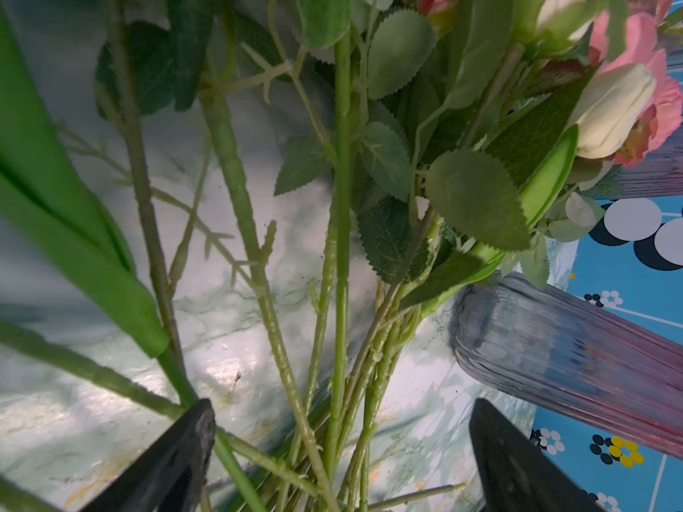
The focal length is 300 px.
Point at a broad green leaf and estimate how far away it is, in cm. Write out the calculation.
Pixel: (404, 39)
Edge pixels: (372, 40), (417, 71)
Span in the image = √((417 - 372)² + (71 - 40)²) = 55 px
Real span ≈ 2.2 cm
Depth = focal length · real span / span in the image = 300 · 2.2 / 55 = 12.0 cm
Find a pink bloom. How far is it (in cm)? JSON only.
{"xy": [658, 121], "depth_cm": 23.4}
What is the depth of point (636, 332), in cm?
21.9
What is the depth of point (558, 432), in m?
0.624
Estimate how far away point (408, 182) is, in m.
0.135
